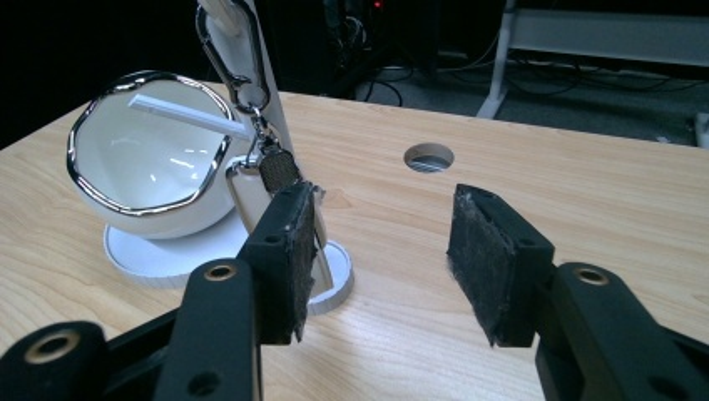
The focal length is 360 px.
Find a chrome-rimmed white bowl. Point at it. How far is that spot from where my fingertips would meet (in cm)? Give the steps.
Where the fingertips would meet: at (382, 228), depth ≈ 11.2 cm
Chrome-rimmed white bowl: at (146, 161), depth ≈ 31.8 cm
Ahead = object depth - fingertip depth = 31.8 - 11.2 = 20.6 cm
Right of the fingertips ≈ -19.1 cm
Down from the fingertips ≈ -4.4 cm
Distance = √(ahead² + right² + down²) = √(20.6² + (-19.1)² + (-4.4)²) = 28.4 cm
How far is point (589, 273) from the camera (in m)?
0.070
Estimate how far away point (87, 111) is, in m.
0.278
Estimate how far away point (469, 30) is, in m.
1.799
